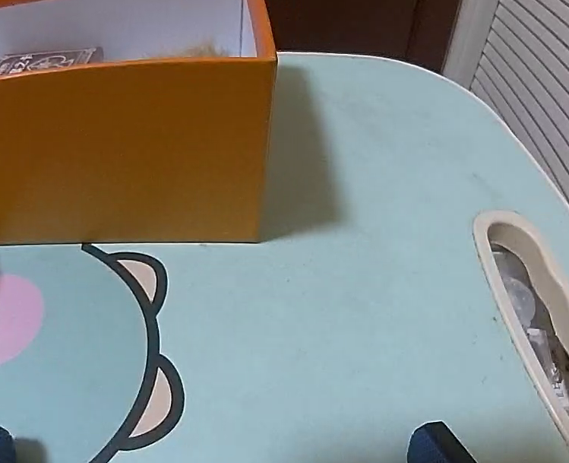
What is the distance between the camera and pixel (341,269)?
The camera is 154 millimetres from pixel (341,269).

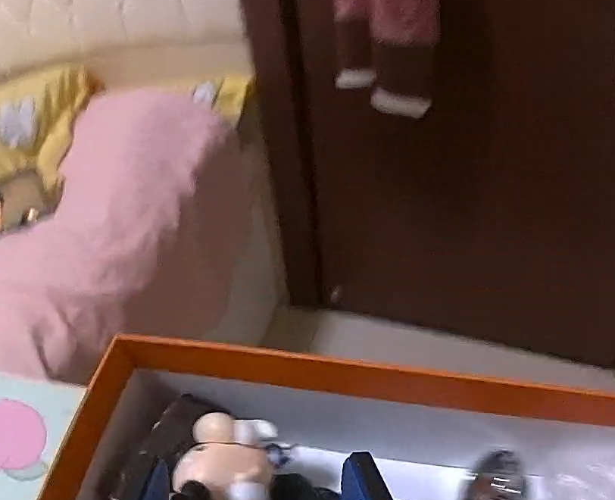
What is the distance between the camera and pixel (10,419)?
The camera is 212 millimetres from pixel (10,419).

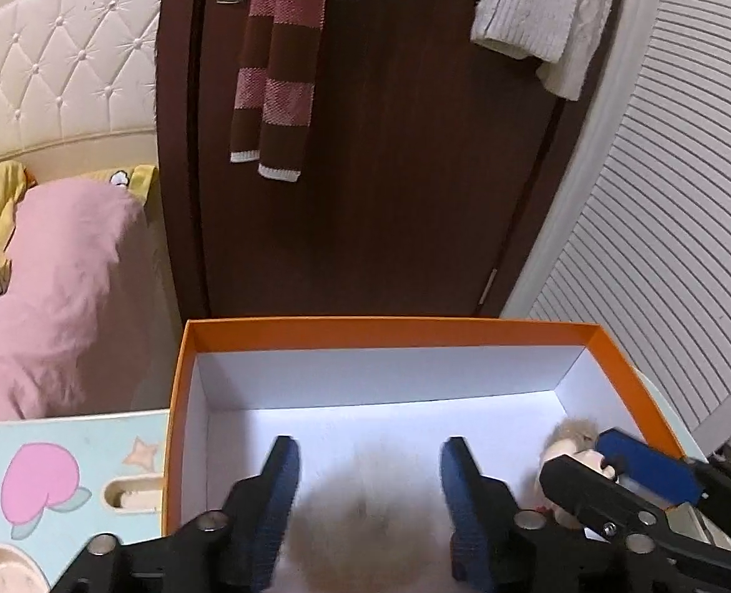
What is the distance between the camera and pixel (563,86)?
The camera is 531 millimetres from pixel (563,86).

